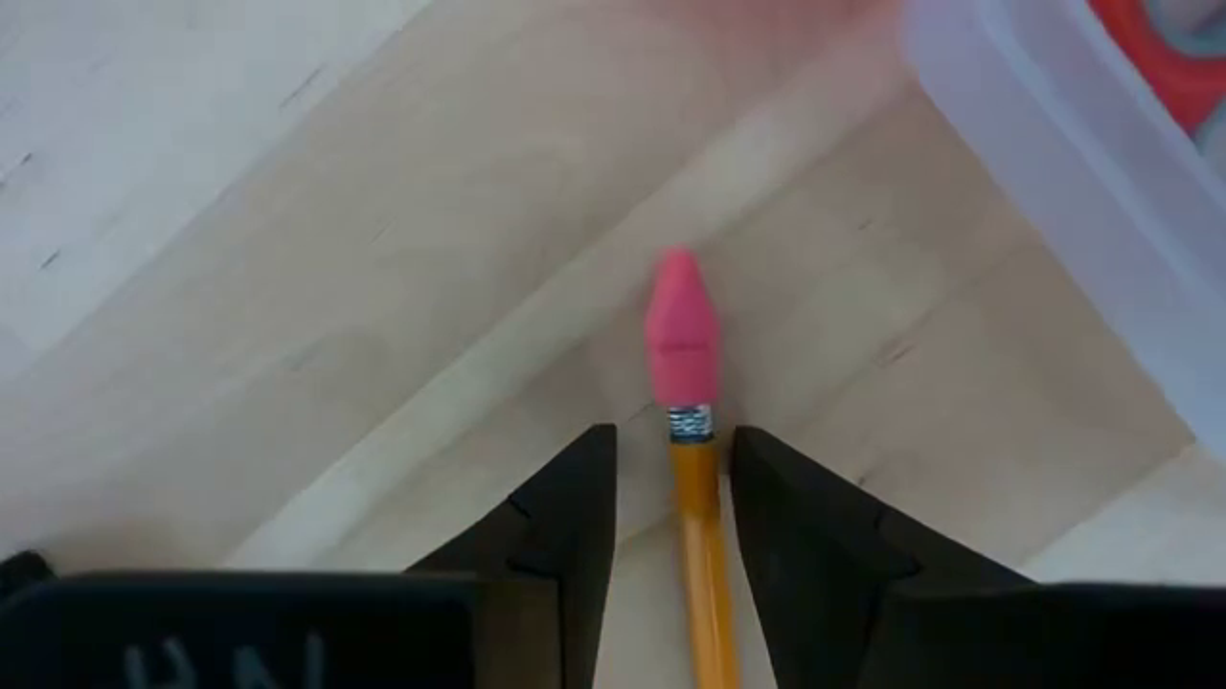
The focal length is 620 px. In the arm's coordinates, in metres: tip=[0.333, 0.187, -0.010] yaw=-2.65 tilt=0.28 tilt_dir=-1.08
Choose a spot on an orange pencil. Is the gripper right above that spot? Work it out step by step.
Orange pencil: pixel (700, 555)
Going straight down, the gripper lands at: (675, 458)
Offset right in the picture ~ 0.003 m
Offset up in the picture ~ -0.015 m
Picture right, in the arm's axes = (cos(yaw), sin(yaw)) = (cos(-2.65), sin(-2.65)) = (-0.882, -0.472)
Picture up, in the arm's axes = (-sin(yaw), cos(yaw)) = (0.472, -0.882)
Move = offset right * picture right + offset up * picture up = 0.003 * (-0.882, -0.472) + (-0.015) * (0.472, -0.882) = (-0.010, 0.012) m
Target = tip + move = (0.333, 0.187) + (-0.010, 0.012) = (0.323, 0.199) m
Distance to move = sqrt((-0.010)**2 + 0.012**2) = 0.016 m
Lined up (within 0.02 m)? 0.016 < 0.02, so yes
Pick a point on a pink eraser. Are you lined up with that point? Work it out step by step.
Pink eraser: pixel (682, 320)
Going straight down, the gripper lands at: (675, 458)
Offset right in the picture ~ 0.000 m
Offset up in the picture ~ 0.024 m
Picture right, in the arm's axes = (cos(yaw), sin(yaw)) = (cos(-2.65), sin(-2.65)) = (-0.882, -0.472)
Picture up, in the arm's axes = (-sin(yaw), cos(yaw)) = (0.472, -0.882)
Move = offset right * picture right + offset up * picture up = 0.000 * (-0.882, -0.472) + 0.024 * (0.472, -0.882) = (0.011, -0.021) m
Target = tip + move = (0.333, 0.187) + (0.011, -0.021) = (0.344, 0.166) m
Distance to move = sqrt(0.011**2 + (-0.021)**2) = 0.024 m
Lined up (within 0.02 m)? 0.024 >= 0.02, so no
